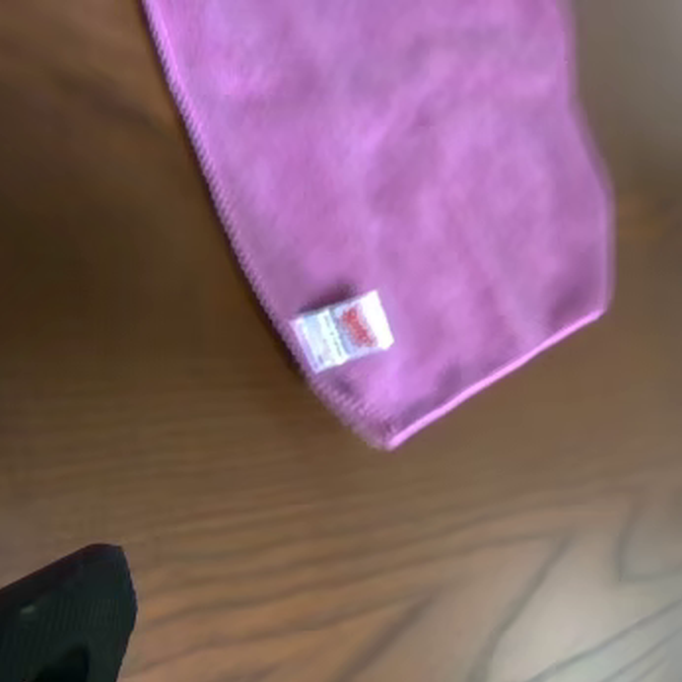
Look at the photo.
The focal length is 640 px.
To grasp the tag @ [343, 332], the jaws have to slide left.
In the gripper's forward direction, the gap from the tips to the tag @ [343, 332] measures 151 millimetres.
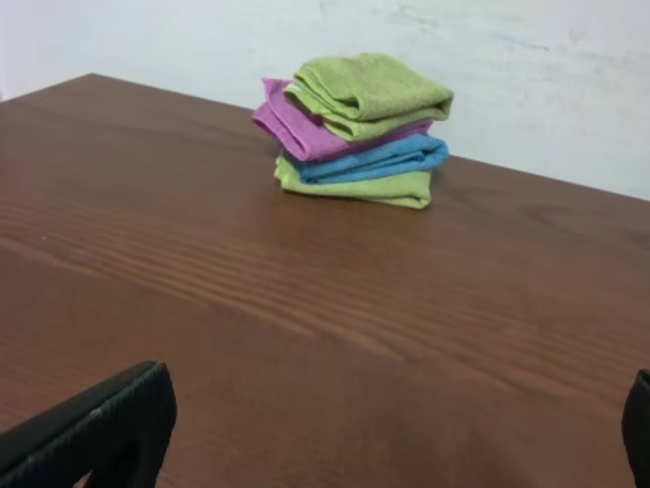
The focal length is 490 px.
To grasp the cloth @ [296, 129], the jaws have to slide left.
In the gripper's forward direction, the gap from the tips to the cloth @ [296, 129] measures 367 millimetres.
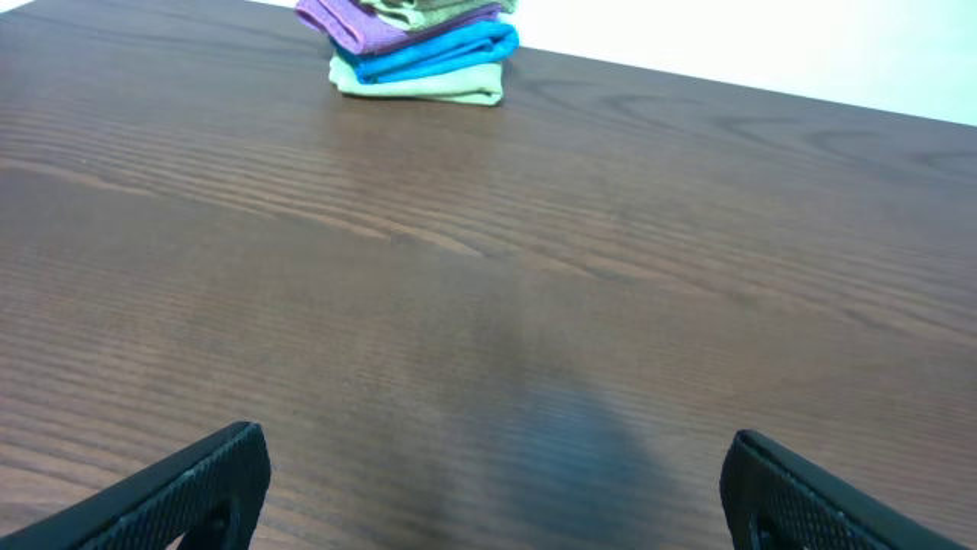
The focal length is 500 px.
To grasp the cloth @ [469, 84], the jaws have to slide left.
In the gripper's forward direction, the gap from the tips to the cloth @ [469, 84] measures 404 millimetres.
